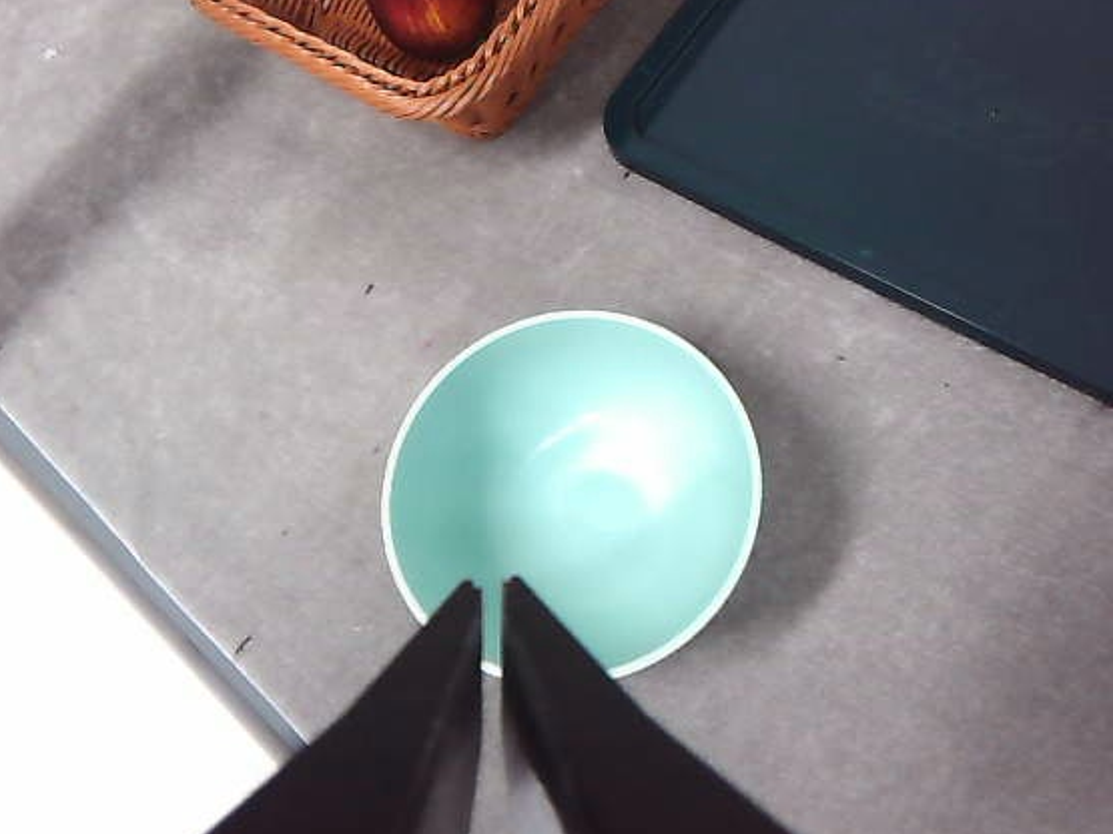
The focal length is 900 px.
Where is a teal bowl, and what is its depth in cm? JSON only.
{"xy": [576, 456], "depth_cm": 34.2}
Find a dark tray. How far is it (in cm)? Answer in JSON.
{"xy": [879, 89], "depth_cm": 35.4}
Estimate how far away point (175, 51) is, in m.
0.510
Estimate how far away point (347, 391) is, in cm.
38.7
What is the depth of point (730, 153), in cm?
36.6
